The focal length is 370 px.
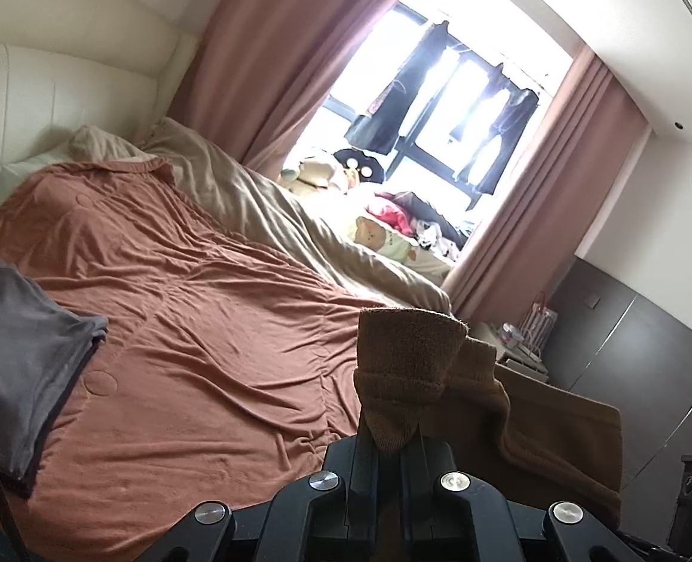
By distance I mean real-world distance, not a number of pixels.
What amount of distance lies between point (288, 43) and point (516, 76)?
1599 millimetres

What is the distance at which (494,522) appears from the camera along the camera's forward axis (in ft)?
0.187

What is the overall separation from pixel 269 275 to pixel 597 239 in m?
2.110

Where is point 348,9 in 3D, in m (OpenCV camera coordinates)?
(-0.029, -1.298, 1.398)

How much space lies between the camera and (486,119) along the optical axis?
223.8 centimetres

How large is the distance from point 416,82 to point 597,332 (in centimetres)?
179.0

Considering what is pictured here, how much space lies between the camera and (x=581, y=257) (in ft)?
6.847

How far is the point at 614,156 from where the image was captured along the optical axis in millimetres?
1797

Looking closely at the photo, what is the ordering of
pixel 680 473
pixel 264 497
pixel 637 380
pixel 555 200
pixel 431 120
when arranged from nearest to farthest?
pixel 264 497 < pixel 680 473 < pixel 637 380 < pixel 555 200 < pixel 431 120

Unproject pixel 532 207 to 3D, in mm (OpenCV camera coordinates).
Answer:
(1037, -435, 1858)

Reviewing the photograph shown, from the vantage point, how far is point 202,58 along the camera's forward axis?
1414mm

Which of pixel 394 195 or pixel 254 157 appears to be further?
pixel 394 195

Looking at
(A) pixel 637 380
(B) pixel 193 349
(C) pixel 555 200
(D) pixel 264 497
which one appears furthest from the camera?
(C) pixel 555 200

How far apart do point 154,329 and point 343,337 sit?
525 mm

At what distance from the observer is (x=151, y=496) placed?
336 mm

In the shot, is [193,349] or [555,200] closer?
[193,349]

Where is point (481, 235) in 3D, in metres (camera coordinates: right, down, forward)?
(0.740, -0.259, 1.912)

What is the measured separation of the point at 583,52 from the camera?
4.986 feet

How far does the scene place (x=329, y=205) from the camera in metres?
1.860

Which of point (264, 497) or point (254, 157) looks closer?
point (264, 497)

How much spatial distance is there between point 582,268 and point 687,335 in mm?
908

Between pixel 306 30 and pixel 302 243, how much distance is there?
41.33 inches

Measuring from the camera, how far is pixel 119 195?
0.812m
